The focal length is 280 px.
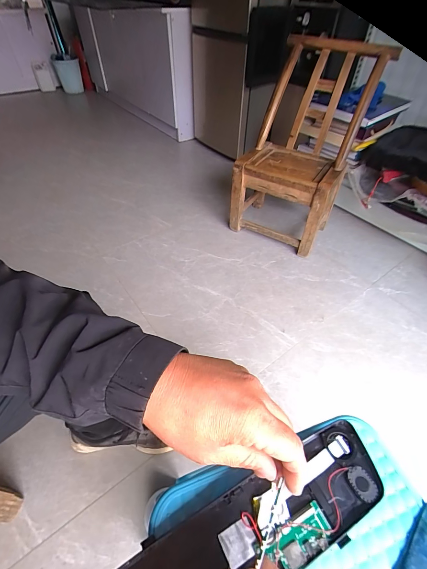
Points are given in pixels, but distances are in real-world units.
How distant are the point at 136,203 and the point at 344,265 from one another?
1121mm

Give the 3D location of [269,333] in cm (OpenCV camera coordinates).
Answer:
(19.0, 16.7, 93.2)

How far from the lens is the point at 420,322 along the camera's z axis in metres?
0.94

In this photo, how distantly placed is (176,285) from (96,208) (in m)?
0.75

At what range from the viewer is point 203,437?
0.19m

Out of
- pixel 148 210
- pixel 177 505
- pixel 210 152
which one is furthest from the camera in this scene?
pixel 210 152

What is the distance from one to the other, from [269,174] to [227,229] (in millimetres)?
361

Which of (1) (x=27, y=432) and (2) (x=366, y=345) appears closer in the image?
(1) (x=27, y=432)

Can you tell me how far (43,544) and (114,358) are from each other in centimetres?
68.6

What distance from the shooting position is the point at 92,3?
164.7 cm

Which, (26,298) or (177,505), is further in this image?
(177,505)

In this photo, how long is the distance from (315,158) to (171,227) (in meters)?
0.69

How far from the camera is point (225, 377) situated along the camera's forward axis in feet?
0.70

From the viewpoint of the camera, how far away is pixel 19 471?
67.4 cm

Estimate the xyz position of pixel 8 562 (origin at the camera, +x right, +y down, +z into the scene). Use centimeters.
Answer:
(-42.0, 57.0, 56.6)

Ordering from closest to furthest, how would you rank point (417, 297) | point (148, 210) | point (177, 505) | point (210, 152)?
point (177, 505)
point (417, 297)
point (148, 210)
point (210, 152)

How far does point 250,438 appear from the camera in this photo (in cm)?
19.1

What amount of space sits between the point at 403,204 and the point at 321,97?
55.0cm

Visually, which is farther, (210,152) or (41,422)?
(210,152)

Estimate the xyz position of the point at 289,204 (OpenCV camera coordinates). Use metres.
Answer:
(0.374, -0.396, 1.361)

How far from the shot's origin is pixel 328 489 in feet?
0.86

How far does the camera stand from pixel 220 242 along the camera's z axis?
50.33 inches

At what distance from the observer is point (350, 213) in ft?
4.39
